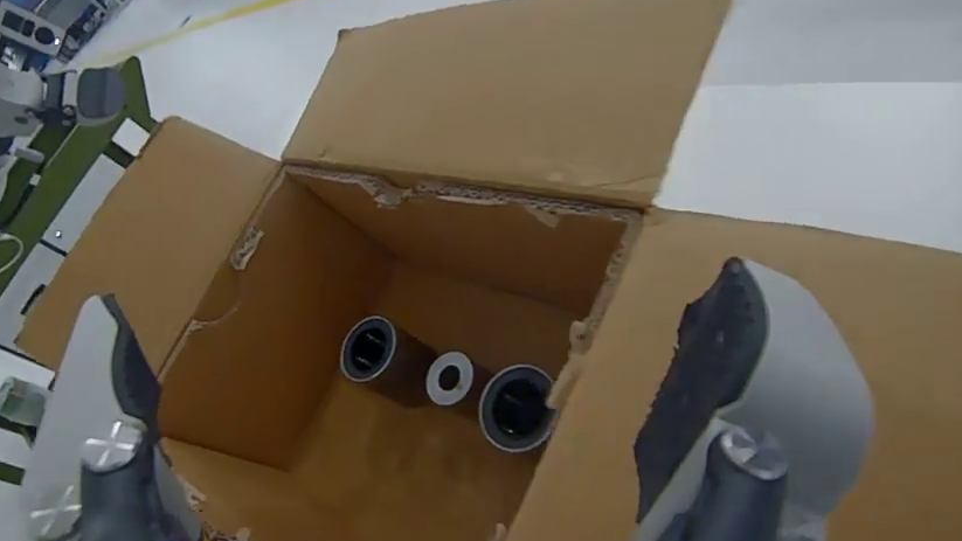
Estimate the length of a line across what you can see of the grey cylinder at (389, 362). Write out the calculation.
True size ≈ 4.7 cm
Edge pixels: (376, 391), (404, 331)
Size in the image = √((404 - 376)² + (391 - 331)²) = 66 px
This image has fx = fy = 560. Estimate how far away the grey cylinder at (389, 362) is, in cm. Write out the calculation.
Depth = focal length · true size / size in the image = 560 · 4.7 / 66 = 39.9 cm
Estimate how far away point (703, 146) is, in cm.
41.2
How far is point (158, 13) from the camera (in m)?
4.489
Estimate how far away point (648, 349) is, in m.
0.201
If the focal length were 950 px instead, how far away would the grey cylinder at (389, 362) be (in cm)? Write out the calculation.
Depth = focal length · true size / size in the image = 950 · 4.7 / 66 = 67.7 cm
